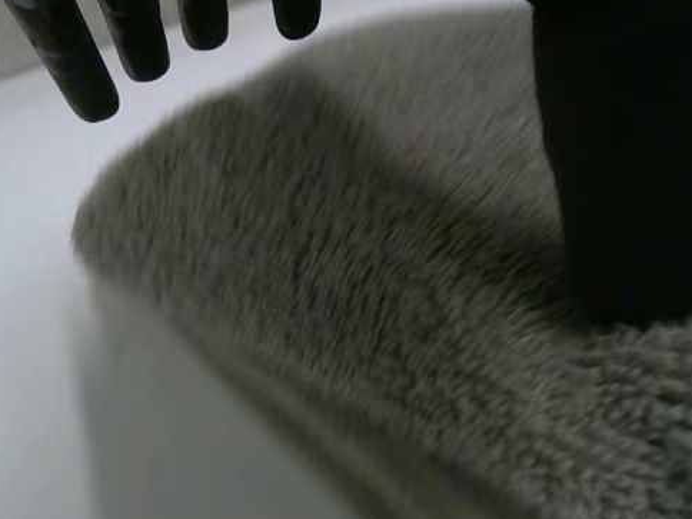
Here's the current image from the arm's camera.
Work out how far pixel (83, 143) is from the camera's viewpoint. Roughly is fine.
0.44 meters

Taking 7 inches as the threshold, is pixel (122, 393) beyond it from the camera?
Yep

